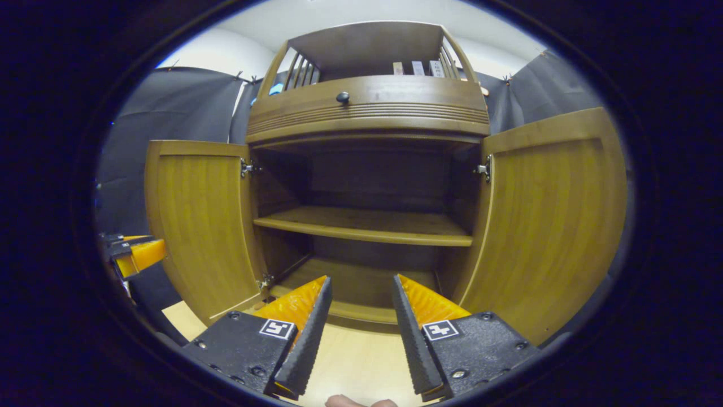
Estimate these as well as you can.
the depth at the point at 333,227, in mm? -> In camera coordinates, the point at 333,227 has a depth of 348 millimetres.
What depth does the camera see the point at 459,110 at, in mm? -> The camera sees the point at 459,110 at a depth of 243 millimetres.
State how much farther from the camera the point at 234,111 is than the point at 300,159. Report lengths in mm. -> From the camera, the point at 234,111 is more distant than the point at 300,159 by 212 millimetres.
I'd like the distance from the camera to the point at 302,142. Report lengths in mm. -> Along the camera's viewing axis, the point at 302,142 is 338 millimetres out.
